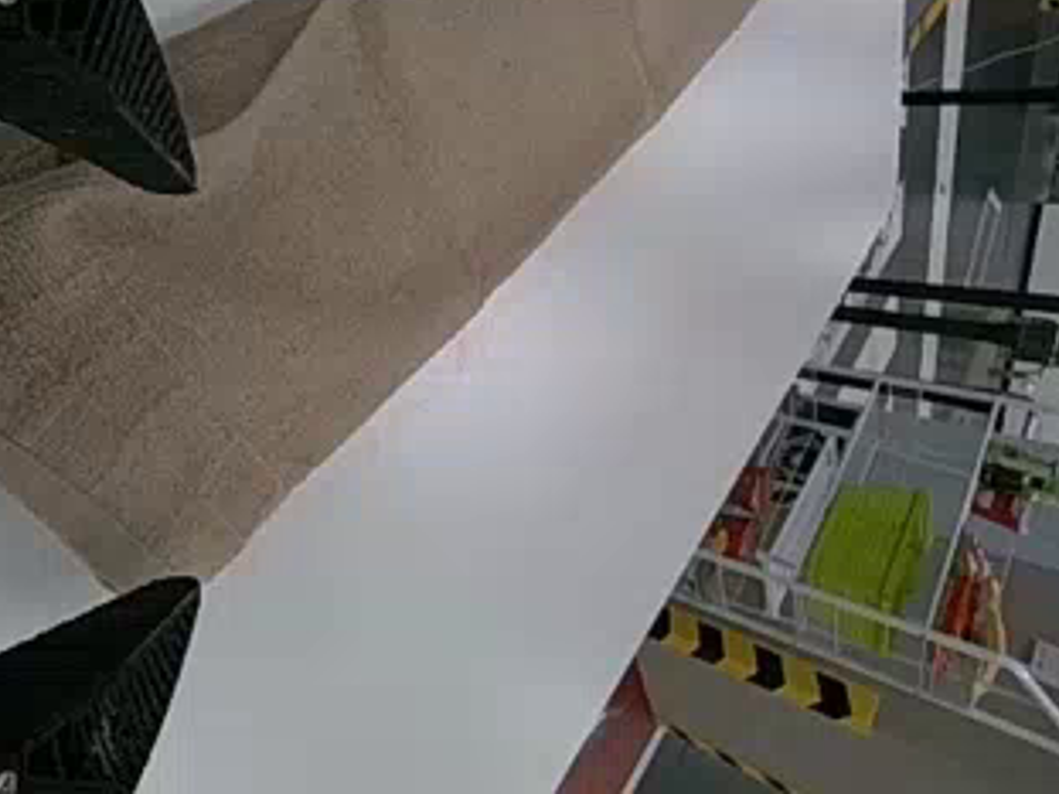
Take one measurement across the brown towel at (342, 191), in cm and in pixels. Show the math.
Actual span ≈ 16.8 cm
Endpoints: (184, 35), (468, 315)
Span in pixels = √((468 − 184)² + (315 − 35)²) = 399 px
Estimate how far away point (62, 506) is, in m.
0.231
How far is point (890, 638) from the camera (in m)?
1.685
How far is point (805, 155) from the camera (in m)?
0.735
